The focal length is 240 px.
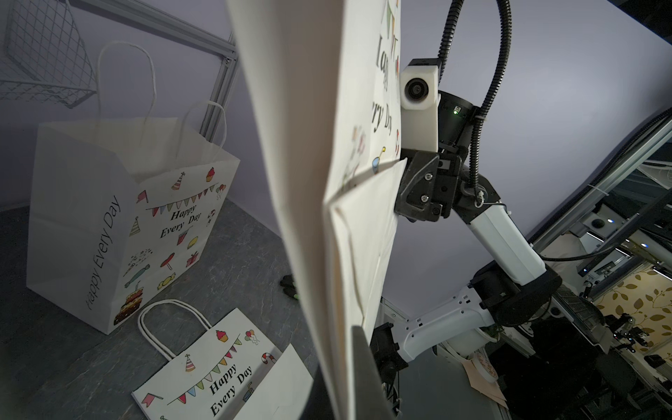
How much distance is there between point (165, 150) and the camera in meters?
0.466

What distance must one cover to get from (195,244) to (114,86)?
0.353 m

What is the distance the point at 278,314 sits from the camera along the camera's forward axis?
1.875 ft

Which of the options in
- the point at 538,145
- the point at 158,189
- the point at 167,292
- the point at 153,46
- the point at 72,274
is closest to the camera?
the point at 158,189

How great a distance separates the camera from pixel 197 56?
61.9 cm

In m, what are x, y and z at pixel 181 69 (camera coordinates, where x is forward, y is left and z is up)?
(0.600, 0.401, 0.329)

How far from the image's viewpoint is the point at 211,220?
1.654 feet

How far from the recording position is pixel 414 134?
219mm

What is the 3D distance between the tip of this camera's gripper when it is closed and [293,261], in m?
0.045

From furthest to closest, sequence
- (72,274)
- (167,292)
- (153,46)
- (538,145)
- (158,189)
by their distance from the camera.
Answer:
(538,145) → (153,46) → (167,292) → (72,274) → (158,189)

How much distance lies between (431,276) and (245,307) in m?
0.576

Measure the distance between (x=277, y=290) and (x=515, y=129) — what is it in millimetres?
733

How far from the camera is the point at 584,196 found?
597 millimetres

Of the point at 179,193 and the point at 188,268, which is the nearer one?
the point at 179,193

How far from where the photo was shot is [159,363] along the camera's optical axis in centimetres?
38.3

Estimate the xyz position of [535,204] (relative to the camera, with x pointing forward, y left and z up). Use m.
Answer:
(0.646, -0.539, 0.006)

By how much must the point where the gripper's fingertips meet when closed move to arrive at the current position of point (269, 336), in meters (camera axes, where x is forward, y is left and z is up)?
(0.420, 0.152, -0.215)

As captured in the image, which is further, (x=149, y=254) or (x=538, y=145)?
(x=538, y=145)

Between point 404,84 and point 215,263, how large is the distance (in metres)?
0.571

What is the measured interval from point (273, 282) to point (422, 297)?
1.680 feet

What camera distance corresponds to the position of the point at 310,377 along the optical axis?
7.0 centimetres

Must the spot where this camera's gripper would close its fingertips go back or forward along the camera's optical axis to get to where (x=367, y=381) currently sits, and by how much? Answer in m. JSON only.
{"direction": "back", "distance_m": 0.028}

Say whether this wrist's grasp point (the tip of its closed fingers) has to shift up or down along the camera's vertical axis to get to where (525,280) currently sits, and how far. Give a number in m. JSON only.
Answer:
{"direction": "down", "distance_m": 0.064}

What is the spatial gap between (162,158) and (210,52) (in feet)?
1.157

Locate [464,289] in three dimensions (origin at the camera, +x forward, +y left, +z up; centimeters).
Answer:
(47.4, -25.2, -15.5)

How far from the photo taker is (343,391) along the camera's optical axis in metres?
0.065

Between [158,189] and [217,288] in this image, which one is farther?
[217,288]
